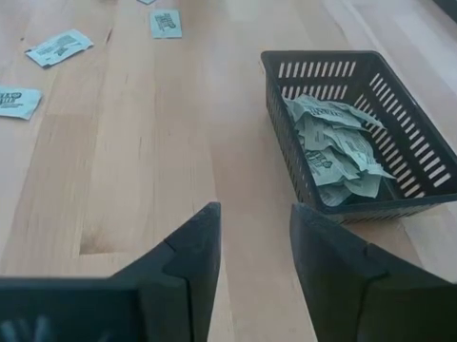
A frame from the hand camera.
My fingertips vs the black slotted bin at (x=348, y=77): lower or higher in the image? lower
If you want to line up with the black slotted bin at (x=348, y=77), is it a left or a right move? right
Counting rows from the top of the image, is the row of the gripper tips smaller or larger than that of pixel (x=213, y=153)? larger
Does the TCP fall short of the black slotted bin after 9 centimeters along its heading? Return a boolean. true
